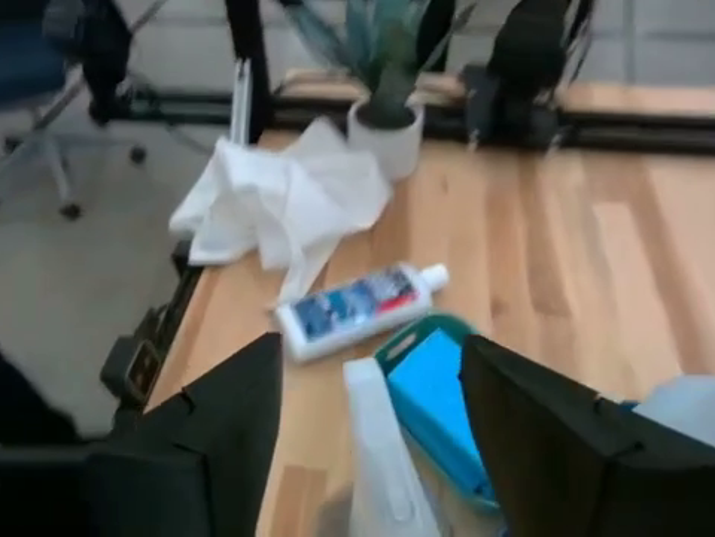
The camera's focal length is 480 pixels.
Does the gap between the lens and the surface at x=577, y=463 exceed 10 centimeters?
No.
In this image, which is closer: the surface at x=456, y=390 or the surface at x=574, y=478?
The surface at x=574, y=478.
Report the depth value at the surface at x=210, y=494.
6.0 centimeters.
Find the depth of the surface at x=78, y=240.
173.5 centimeters.
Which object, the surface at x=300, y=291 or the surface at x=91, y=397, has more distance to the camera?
The surface at x=91, y=397.
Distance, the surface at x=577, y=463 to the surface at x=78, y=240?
198.6 centimeters.
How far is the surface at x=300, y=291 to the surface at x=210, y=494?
44.5 centimeters.
